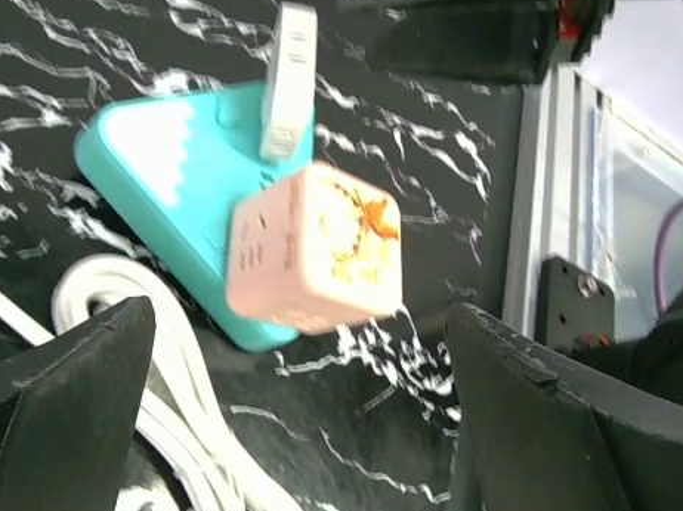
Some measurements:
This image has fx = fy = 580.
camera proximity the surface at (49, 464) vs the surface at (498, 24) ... surface at (49, 464)
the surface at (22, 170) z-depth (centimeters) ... 26.5
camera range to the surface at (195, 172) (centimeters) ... 26.5
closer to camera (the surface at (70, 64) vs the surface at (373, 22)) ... surface at (70, 64)
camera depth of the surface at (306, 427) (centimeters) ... 30.0
